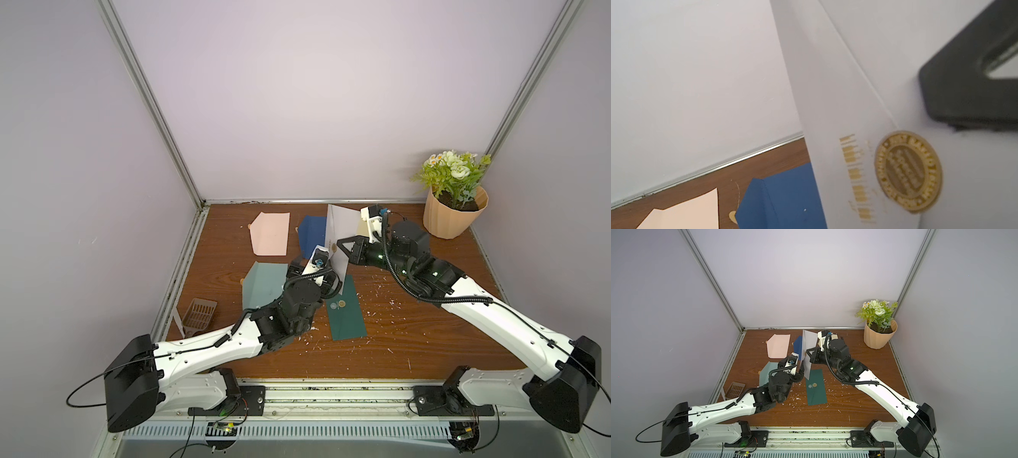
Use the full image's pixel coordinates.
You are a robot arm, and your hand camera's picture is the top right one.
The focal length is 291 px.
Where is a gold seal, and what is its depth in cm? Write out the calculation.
Position in the image: (907, 171)
Edge pixels: (877, 147), (940, 192)
Span in the image = sqrt((940 - 877)^2 + (192 - 147)^2) = 77 px
True span ≈ 2.1 cm
Depth = focal length * true span / span in the image = 291 * 2.1 / 77 = 7.9 cm
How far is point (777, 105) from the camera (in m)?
0.599
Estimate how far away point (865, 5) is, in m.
0.099
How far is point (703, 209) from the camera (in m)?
0.523
